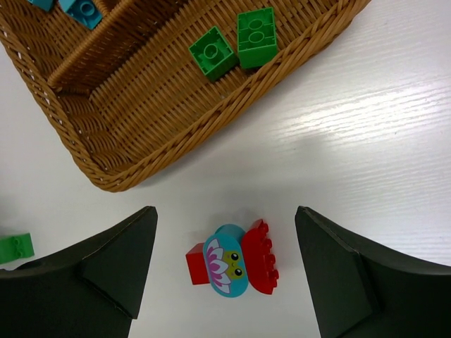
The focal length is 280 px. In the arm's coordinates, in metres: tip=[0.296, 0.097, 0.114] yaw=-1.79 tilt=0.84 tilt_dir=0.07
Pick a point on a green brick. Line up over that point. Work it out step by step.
Green brick: at (257, 38)
Where the gripper would land: (267, 186)
Error right in the picture ≈ -0.002 m
Error up in the picture ≈ 0.129 m
Picture right, in the arm's axes = (cos(yaw), sin(yaw)) = (cos(-1.79), sin(-1.79)) = (-0.217, -0.976)
Picture up, in the arm's axes = (-sin(yaw), cos(yaw)) = (0.976, -0.217)
Move = error right × picture right + error up × picture up = -0.002 × (-0.217, -0.976) + 0.129 × (0.976, -0.217) = (0.126, -0.026) m
New position = tip + move = (0.296, 0.097) + (0.126, -0.026) = (0.422, 0.071) m
Distance to move = √(0.126² + (-0.026)²) = 0.129 m
Lined up already (within 0.02 m)? 0.129 ≥ 0.02, so no
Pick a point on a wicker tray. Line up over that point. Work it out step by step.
Wicker tray: at (121, 89)
Where the gripper would land: (267, 186)
Error right in the picture ≈ -0.154 m
Error up in the picture ≈ 0.102 m
Picture right, in the arm's axes = (cos(yaw), sin(yaw)) = (cos(-1.79), sin(-1.79)) = (-0.217, -0.976)
Picture up, in the arm's axes = (-sin(yaw), cos(yaw)) = (0.976, -0.217)
Move = error right × picture right + error up × picture up = -0.154 × (-0.217, -0.976) + 0.102 × (0.976, -0.217) = (0.133, 0.128) m
New position = tip + move = (0.296, 0.097) + (0.133, 0.128) = (0.429, 0.225) m
Distance to move = √(0.133² + 0.128²) = 0.185 m
Lined up already (within 0.02 m)? 0.185 ≥ 0.02, so no
